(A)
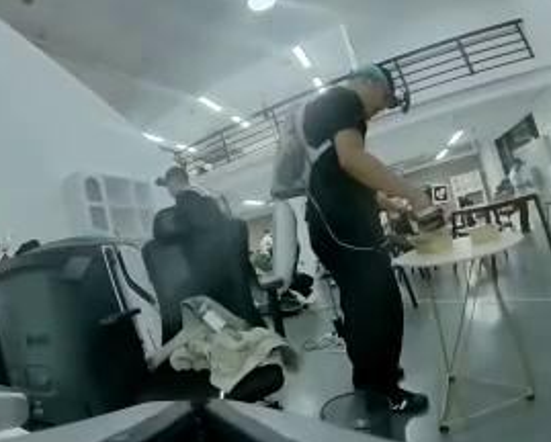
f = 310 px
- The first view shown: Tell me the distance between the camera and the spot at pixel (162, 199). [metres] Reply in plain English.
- Approximately 3.61 m.
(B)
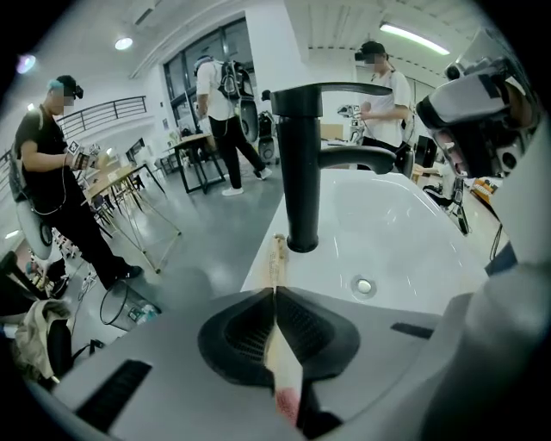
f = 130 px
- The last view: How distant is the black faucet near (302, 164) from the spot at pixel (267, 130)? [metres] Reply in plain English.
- 2.63 m or so.
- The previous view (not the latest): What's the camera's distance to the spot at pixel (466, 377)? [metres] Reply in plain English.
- The camera is 1.38 m from the spot at pixel (466, 377).
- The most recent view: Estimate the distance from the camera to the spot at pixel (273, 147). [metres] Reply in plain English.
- I'd estimate 2.44 m.
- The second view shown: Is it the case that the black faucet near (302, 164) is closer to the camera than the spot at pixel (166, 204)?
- yes
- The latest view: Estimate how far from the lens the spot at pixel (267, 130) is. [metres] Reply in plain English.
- Around 2.15 m.
